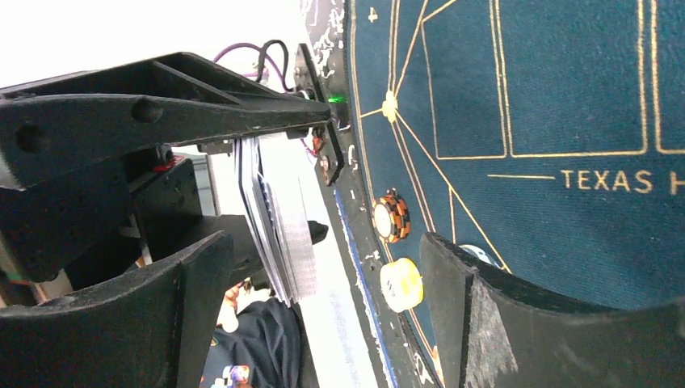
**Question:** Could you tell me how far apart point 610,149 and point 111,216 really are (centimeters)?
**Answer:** 19.8cm

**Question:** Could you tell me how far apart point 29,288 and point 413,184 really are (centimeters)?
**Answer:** 22.4cm

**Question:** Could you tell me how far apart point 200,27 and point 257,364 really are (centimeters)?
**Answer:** 91.8cm

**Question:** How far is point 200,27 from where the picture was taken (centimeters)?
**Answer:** 66.6cm

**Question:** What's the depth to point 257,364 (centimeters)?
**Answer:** 105.5cm

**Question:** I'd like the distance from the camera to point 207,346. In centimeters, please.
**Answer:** 12.0cm

